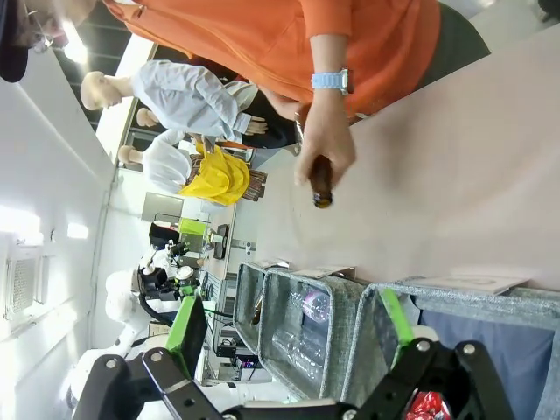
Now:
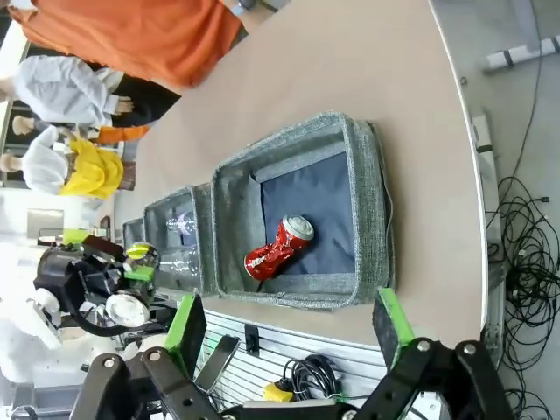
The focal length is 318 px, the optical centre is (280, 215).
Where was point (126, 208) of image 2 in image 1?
[248, 218]
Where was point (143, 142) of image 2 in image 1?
[275, 170]
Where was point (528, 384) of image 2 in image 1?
out of view
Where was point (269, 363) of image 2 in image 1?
out of view
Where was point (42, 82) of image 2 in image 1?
[164, 89]
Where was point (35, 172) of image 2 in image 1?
[155, 168]
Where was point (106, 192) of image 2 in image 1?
[229, 199]
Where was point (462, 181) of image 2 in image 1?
out of view
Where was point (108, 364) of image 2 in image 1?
on the gripper
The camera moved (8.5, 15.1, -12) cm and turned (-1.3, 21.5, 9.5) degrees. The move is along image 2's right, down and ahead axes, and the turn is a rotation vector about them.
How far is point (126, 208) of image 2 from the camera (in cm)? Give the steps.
In image 1: (248, 218)
Lens distortion: too large to triangulate
Estimated depth ≈ 224.4 cm
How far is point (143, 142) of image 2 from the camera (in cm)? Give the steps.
In image 1: (275, 170)
Lens distortion: too large to triangulate
Estimated depth ≈ 114.4 cm
